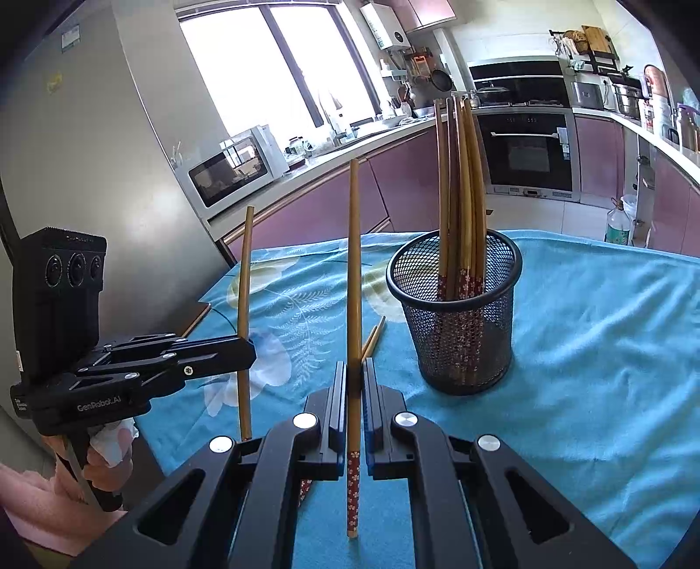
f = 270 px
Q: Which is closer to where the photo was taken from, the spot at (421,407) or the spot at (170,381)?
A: spot at (170,381)
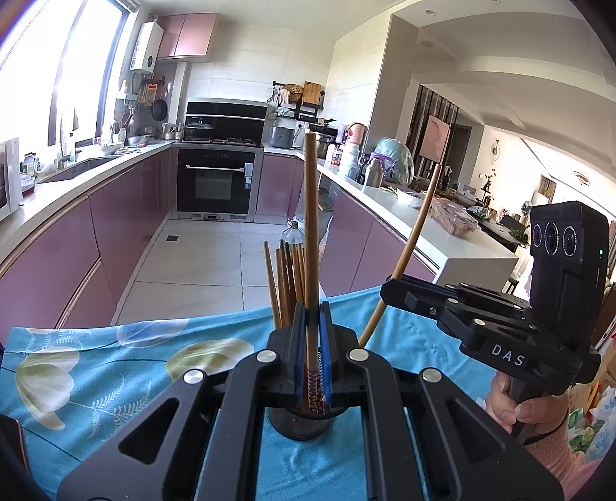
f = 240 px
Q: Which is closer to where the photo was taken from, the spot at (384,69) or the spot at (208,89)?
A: spot at (384,69)
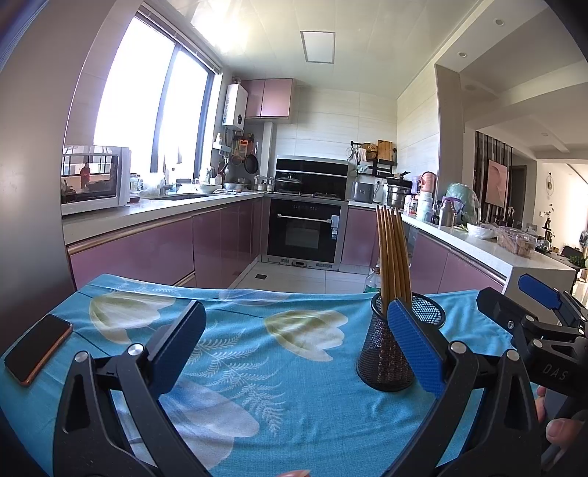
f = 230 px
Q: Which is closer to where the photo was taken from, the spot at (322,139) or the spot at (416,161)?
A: spot at (416,161)
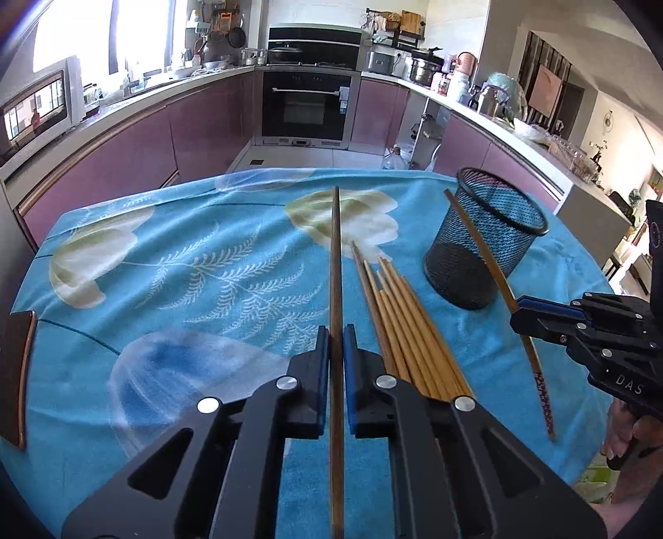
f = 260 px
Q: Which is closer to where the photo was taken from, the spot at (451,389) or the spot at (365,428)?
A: spot at (365,428)
